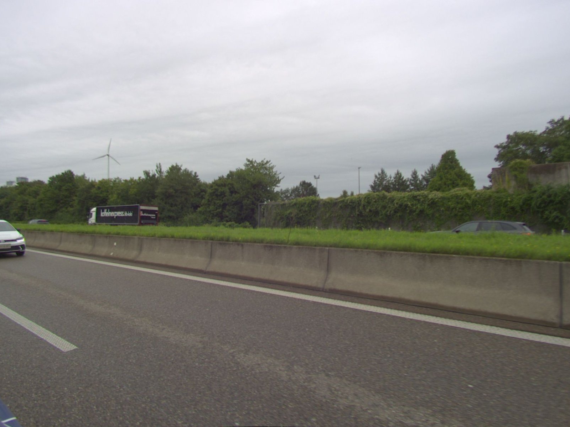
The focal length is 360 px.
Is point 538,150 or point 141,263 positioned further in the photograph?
point 538,150

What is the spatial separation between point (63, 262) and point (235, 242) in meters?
6.96

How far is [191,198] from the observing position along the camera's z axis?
69.0 metres

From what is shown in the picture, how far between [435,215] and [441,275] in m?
29.8

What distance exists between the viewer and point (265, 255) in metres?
7.96

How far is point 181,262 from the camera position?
9.70 metres

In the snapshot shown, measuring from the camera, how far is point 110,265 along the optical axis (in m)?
10.7

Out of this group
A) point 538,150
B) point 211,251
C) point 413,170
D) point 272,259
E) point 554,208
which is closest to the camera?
point 272,259

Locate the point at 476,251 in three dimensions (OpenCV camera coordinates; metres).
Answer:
(2.93, 0.56, 5.66)

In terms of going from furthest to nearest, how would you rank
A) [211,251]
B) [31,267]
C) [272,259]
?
[31,267]
[211,251]
[272,259]

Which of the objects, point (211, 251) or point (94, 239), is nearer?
point (211, 251)

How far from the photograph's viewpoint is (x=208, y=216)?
5573cm

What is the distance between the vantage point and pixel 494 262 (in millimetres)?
5317

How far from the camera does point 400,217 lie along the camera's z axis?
3527 cm

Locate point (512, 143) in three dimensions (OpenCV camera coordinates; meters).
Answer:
(26.98, -8.11, 44.12)

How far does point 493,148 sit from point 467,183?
1465 cm

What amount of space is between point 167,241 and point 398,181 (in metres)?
47.6

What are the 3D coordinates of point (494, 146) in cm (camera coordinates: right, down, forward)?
(2575, -805, 4572)

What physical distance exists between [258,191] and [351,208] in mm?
18143

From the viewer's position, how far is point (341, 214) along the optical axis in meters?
39.2

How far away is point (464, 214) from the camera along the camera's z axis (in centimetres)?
3203

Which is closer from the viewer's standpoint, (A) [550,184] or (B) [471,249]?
(B) [471,249]

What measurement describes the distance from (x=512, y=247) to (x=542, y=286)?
667mm
